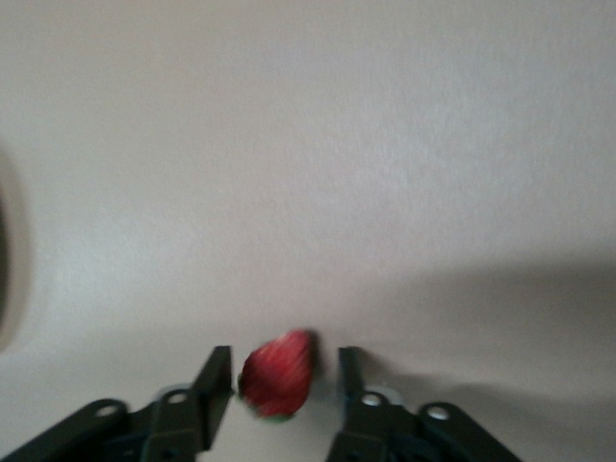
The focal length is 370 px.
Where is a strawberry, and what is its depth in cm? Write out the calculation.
Position in the image: (276, 372)
Opposite edges: (275, 339), (275, 415)
Span in pixels = 415 - 339 = 76 px
True span ≈ 2.9 cm
Depth = focal length * true span / span in pixels = 370 * 2.9 / 76 = 14.1 cm
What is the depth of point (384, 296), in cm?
15.2
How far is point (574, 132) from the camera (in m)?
0.120
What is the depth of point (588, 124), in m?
0.119
